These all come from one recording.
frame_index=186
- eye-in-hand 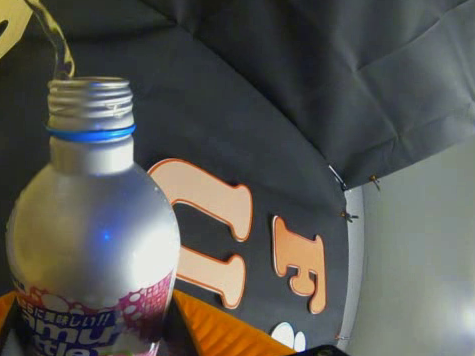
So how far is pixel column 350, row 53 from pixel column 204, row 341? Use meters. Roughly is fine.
1.00 meters

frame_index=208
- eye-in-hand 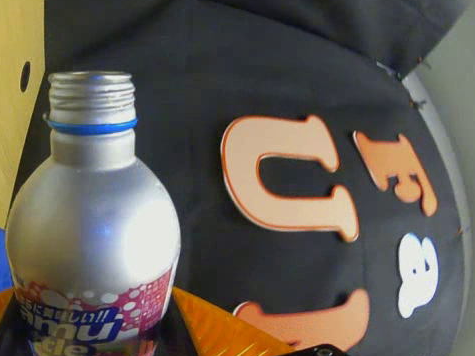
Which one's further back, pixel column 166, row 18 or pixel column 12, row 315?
pixel column 166, row 18

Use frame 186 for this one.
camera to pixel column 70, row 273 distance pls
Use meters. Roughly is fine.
0.08 meters

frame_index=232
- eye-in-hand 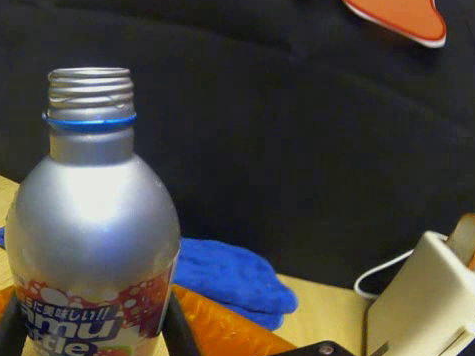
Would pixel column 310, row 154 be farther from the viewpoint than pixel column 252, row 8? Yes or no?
yes

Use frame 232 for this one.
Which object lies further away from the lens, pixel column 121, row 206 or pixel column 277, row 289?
pixel column 277, row 289

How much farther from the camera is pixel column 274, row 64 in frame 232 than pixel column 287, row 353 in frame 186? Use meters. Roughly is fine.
0.24 meters

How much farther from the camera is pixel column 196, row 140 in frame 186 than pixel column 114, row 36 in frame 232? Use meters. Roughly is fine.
0.42 meters

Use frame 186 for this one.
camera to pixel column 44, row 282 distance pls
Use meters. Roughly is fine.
0.08 meters

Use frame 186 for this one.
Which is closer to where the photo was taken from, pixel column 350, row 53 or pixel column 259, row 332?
pixel column 259, row 332

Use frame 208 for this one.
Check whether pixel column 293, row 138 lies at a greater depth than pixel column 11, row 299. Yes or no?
yes

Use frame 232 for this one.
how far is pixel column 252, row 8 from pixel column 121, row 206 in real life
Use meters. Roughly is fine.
0.31 meters

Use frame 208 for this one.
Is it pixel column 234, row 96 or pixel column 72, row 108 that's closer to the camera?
pixel column 72, row 108

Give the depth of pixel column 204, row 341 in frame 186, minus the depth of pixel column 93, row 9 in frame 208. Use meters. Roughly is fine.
-0.50 meters

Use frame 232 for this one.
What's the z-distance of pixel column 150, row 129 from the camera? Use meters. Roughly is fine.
0.38 meters

